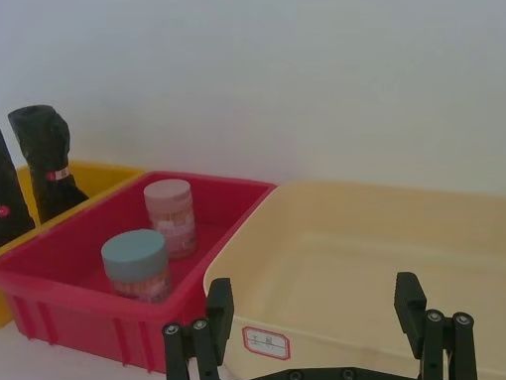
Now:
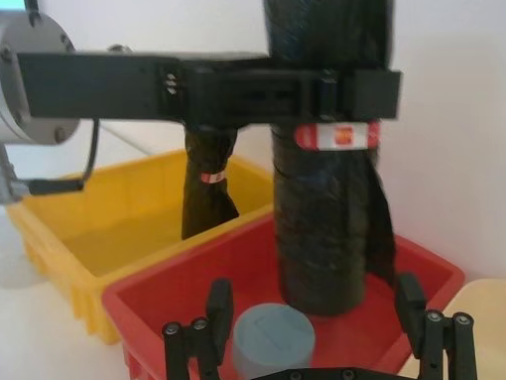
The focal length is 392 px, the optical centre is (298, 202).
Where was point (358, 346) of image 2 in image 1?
hidden
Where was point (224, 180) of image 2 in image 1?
[70, 175]
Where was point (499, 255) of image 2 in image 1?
[294, 165]
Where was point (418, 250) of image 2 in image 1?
[241, 181]
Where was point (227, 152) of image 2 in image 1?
[65, 148]
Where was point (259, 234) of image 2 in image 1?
[113, 206]
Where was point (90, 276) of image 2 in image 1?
out of view
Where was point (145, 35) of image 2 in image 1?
out of view
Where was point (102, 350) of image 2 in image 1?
out of view
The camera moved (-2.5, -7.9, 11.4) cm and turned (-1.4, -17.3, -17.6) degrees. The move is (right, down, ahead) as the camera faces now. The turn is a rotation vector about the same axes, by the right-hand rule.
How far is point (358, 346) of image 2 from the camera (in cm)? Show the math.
Same point in image 1: hidden, so can't triangulate
Depth by eye ≈ 33.4 cm
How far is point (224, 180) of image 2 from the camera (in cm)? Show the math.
Same point in image 1: (70, 175)
Lens distortion: small
Corrected for the turn = (70, 175) rotated by (1.4, 17.3, 17.6) degrees = (224, 125)
Disparity in y = 125 - 180 = -55 px
Pixels from centre = 125 - 202 = -77 px
Depth = (focal length * move down - pixels from centre * move ahead) / disparity = (392 * (-7.9) - (-77) * 11.4) / (-55) = (-3096.8 - (-877.8)) / (-55) = -2219 / (-55) = 40.3 cm
